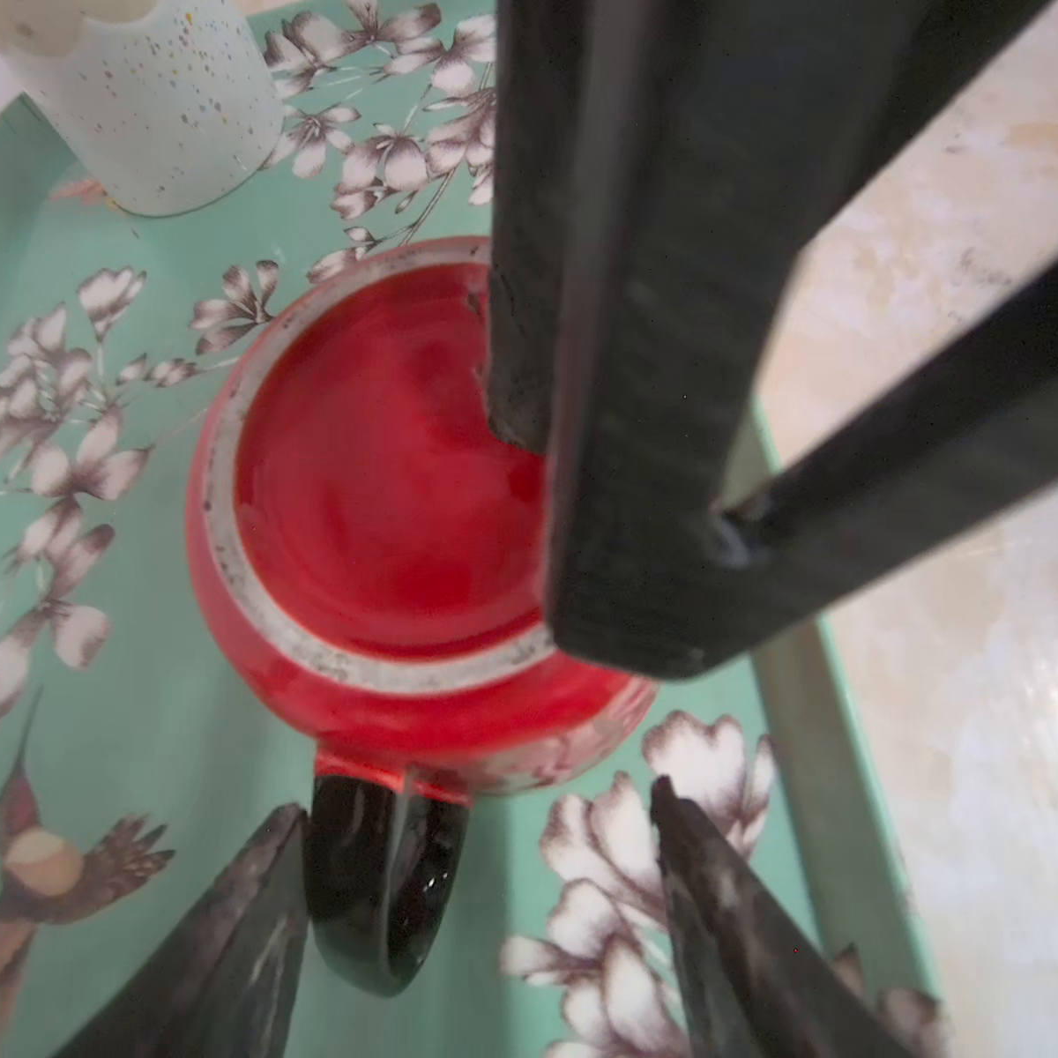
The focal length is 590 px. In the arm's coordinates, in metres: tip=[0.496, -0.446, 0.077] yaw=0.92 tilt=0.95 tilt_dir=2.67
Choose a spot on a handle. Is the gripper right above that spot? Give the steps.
Handle: at (389, 824)
Going straight down, the gripper lands at: (525, 836)
Gap right in the image: about -0.006 m
Gap up in the image: about 0.003 m
Image right, in the arm's axes = (cos(yaw), sin(yaw)) = (cos(0.92), sin(0.92)) = (0.606, 0.796)
Image up, in the arm's axes = (-sin(yaw), cos(yaw)) = (-0.796, 0.606)
Move = gap right * image right + gap up * image up = -0.006 * (0.606, 0.796) + 0.003 * (-0.796, 0.606) = (-0.006, -0.003) m
Goal = tip + move = (0.496, -0.446) + (-0.006, -0.003) = (0.490, -0.449) m
Length of the move = sqrt((-0.006)^2 + (-0.003)^2) = 0.007 m
Lined up (within 0.02 m)? 0.007 < 0.02, so yes
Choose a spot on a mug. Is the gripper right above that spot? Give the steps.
Mug: at (365, 512)
Going straight down, the gripper lands at: (525, 836)
Gap right in the image: about -0.007 m
Gap up in the image: about 0.041 m
Image right, in the arm's axes = (cos(yaw), sin(yaw)) = (cos(0.92), sin(0.92)) = (0.606, 0.796)
Image up, in the arm's axes = (-sin(yaw), cos(yaw)) = (-0.796, 0.606)
Move = gap right * image right + gap up * image up = -0.007 * (0.606, 0.796) + 0.041 * (-0.796, 0.606) = (-0.037, 0.019) m
Goal = tip + move = (0.496, -0.446) + (-0.037, 0.019) = (0.459, -0.427) m
Length of the move = sqrt((-0.037)^2 + 0.019^2) = 0.042 m
Lined up (within 0.02 m)? 0.042 >= 0.02, so no
